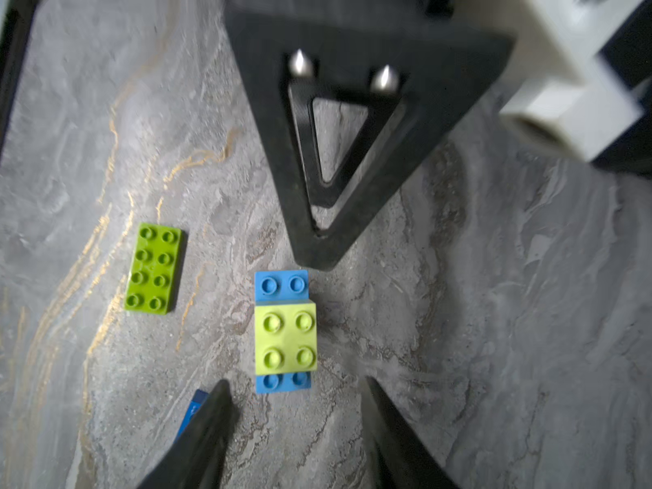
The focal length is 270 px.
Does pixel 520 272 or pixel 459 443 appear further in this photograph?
pixel 520 272

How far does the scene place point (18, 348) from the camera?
181mm

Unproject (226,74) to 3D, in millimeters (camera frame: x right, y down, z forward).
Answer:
(-86, -136, 226)

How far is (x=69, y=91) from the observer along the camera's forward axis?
19.5 cm

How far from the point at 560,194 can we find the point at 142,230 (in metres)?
0.402

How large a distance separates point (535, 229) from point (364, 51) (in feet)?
1.037

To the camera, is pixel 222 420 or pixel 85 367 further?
pixel 85 367

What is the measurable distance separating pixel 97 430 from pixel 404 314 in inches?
10.36

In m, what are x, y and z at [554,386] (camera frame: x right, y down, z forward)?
(0.228, 0.133, 0.303)

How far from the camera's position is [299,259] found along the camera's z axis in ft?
0.372

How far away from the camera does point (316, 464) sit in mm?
237

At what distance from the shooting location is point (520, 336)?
0.965ft

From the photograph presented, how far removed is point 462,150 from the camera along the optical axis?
0.283 m

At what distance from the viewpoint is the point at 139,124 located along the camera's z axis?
20.7 centimetres

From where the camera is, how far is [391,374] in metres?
0.257

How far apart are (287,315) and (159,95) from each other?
0.663 feet

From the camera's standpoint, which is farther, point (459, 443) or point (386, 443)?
point (459, 443)
